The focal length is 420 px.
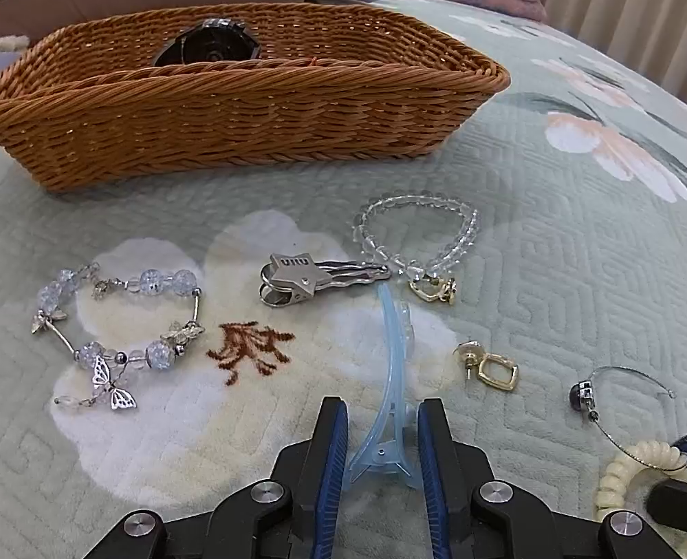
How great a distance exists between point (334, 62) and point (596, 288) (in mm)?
164

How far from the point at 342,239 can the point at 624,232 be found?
0.598 feet

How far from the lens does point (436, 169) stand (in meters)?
0.24

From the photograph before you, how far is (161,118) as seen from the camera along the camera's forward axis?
16.8 cm

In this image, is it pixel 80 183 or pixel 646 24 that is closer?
pixel 80 183

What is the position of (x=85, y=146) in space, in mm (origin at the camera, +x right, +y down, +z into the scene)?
(-122, -63, 166)

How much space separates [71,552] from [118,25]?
1.095ft

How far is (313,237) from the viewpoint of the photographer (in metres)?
0.18

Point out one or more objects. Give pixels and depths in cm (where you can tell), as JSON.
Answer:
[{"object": "hair tie", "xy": [613, 477]}, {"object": "silver clip", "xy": [311, 277], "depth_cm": 15.3}, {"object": "wicker basket", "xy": [230, 132], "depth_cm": 19.1}, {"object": "gold earring", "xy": [490, 370], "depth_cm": 14.2}, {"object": "clear bead bracelet", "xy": [414, 214]}, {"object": "pale blue hair clip", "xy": [394, 352], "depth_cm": 14.4}]

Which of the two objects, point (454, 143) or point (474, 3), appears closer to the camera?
point (454, 143)

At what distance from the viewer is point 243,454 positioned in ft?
0.37

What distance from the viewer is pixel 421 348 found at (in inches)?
5.79

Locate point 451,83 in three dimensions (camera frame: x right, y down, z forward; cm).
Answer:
(5.0, -9.5, 18.4)

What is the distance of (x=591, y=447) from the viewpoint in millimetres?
122

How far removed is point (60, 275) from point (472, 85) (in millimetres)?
207

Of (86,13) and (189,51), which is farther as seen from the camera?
(86,13)

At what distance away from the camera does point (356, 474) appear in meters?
0.11

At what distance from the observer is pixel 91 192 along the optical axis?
19.1cm
